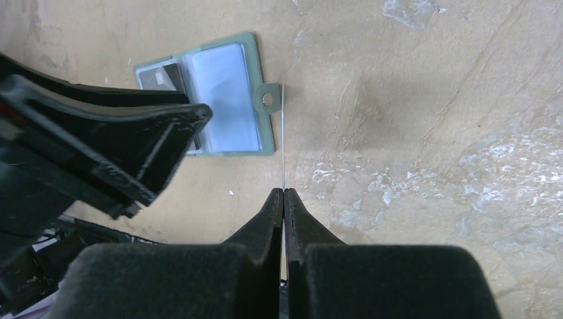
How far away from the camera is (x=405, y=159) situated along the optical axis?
0.211 meters

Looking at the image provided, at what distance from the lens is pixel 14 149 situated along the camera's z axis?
0.132 m

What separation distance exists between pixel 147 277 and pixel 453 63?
0.203 m

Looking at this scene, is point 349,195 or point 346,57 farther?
point 349,195

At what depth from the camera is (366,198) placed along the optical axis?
0.235 metres

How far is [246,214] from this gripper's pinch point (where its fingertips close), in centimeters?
16.7

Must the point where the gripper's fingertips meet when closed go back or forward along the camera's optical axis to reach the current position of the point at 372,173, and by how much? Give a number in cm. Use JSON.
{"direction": "forward", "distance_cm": 7.6}

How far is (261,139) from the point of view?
254mm

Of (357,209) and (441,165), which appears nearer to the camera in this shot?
(441,165)

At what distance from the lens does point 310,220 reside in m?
0.098

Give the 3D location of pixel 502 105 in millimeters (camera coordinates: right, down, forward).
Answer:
(131, -36, 173)

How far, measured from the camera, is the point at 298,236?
84 mm

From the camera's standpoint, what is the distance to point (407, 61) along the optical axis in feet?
0.621

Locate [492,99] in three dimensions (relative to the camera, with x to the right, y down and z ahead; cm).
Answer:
(12.6, -4.0, 17.4)

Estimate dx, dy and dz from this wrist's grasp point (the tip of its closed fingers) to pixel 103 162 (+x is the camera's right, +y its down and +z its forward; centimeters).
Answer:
(-10.3, -1.6, 1.4)

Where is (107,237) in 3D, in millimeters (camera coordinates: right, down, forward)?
(-291, 118, 462)

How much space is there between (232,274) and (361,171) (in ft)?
0.683

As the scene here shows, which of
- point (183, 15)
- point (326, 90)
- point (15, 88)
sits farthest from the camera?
point (183, 15)

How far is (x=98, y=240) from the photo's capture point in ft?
1.547

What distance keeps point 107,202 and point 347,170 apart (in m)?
0.171

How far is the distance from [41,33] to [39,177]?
360 mm

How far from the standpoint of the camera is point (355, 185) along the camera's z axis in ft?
0.774

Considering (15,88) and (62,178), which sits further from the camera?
(62,178)

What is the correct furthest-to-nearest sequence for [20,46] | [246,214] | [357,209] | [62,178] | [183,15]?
[20,46] → [246,214] → [183,15] → [357,209] → [62,178]

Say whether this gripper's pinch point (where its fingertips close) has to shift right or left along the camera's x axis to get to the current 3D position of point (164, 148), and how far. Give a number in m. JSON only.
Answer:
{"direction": "left", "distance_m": 0.084}

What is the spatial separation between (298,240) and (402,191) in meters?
0.163
